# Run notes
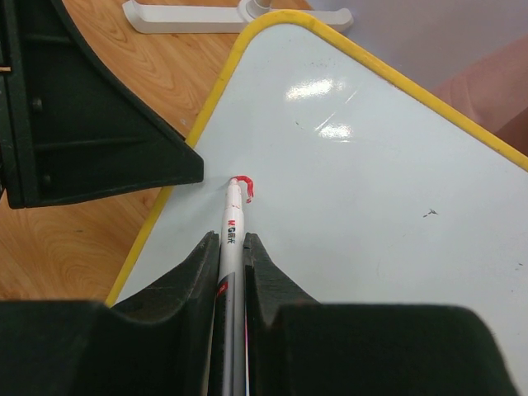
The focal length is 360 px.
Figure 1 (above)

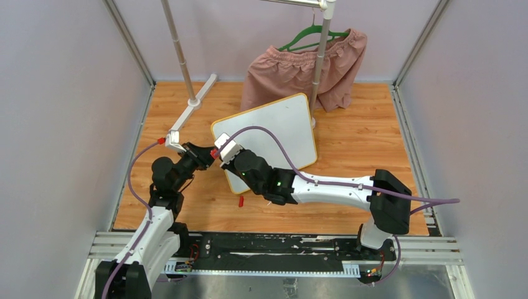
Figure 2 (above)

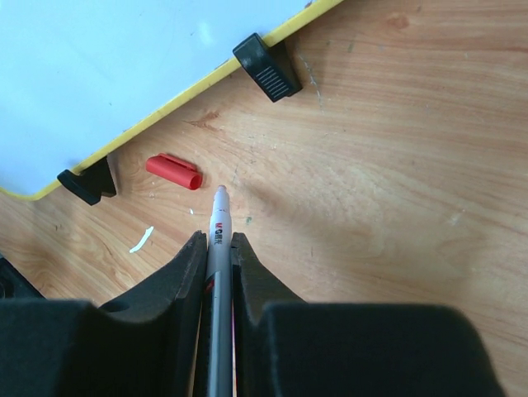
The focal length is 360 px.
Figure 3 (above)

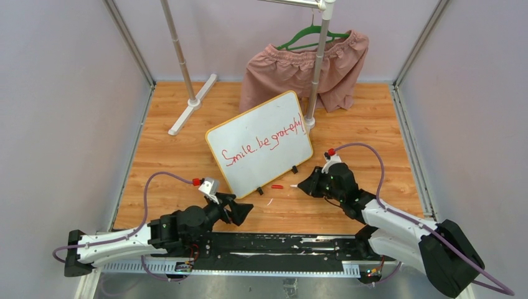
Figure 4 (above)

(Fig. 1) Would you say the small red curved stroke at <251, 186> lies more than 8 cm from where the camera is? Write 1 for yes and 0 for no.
1
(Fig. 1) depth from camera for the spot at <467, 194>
19.8 cm
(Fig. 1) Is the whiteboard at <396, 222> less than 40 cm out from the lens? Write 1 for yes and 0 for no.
1
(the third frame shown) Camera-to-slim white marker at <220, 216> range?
15.8 cm
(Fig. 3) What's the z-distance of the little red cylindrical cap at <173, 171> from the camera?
21.7 cm
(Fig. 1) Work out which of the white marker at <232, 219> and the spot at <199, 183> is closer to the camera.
the white marker at <232, 219>
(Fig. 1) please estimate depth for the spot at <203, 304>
9.0 cm
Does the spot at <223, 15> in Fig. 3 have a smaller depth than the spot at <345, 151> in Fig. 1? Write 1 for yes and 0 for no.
1
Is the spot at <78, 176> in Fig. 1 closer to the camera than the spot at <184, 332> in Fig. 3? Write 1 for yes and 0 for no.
0
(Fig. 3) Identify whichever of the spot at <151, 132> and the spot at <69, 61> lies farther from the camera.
the spot at <151, 132>
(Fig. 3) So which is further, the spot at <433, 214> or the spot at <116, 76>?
the spot at <116, 76>
